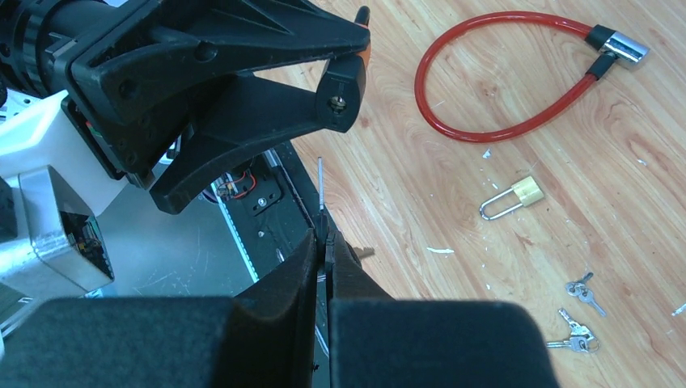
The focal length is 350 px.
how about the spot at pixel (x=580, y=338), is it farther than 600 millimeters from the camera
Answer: No.
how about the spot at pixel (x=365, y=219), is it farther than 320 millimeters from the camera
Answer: Yes.
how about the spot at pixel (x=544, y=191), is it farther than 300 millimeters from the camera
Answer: Yes.
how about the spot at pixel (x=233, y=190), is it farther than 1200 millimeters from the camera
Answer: No.
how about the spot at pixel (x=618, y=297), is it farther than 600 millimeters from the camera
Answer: No.
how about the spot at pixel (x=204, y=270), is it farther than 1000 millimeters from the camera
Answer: No.
